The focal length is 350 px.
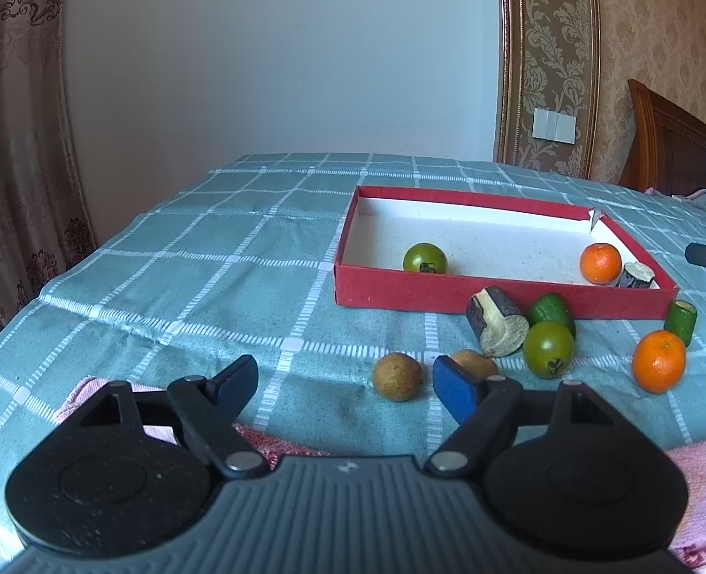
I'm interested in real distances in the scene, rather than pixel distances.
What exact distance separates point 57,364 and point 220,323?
13.9 cm

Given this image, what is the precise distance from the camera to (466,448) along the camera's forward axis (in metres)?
0.065

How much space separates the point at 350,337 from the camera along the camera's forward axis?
23.1cm

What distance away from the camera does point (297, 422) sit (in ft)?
0.568

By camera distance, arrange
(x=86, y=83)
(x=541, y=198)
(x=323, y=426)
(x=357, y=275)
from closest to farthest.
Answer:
(x=323, y=426)
(x=357, y=275)
(x=541, y=198)
(x=86, y=83)

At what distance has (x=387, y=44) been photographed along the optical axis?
2.466 ft

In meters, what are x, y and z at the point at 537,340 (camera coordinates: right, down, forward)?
(0.111, 0.033, 0.189)

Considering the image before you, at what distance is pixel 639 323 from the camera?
0.232 m

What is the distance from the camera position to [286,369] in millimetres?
205

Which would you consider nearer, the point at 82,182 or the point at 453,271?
the point at 453,271

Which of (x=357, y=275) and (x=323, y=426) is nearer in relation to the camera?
(x=323, y=426)

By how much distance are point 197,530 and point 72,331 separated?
272mm

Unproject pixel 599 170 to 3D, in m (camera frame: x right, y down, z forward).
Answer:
(0.905, -0.416, 0.999)

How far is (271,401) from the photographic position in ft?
0.600

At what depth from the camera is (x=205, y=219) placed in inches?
15.89

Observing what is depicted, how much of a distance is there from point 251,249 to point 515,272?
0.255 meters

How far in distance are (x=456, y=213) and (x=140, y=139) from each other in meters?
0.880

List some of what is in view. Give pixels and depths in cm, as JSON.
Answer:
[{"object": "matt red cardboard box", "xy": [404, 290], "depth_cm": 23.9}, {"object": "woven cloth tablecloth", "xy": [193, 269], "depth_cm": 30.4}]
